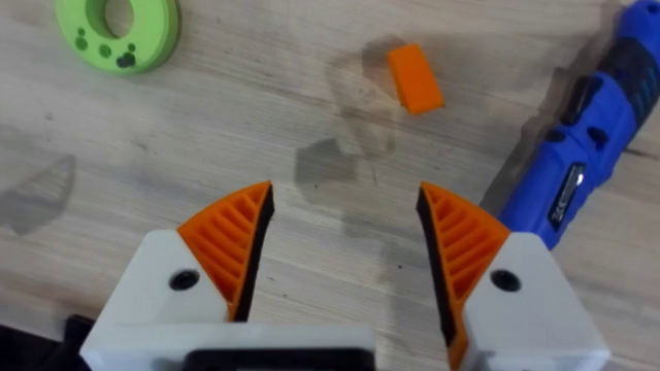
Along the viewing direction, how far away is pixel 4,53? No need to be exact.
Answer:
roughly 311 mm
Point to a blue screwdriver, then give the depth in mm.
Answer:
578,170, 262 mm
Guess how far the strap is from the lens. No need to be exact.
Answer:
not in frame
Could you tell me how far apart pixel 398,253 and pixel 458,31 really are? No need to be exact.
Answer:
roughly 187 mm
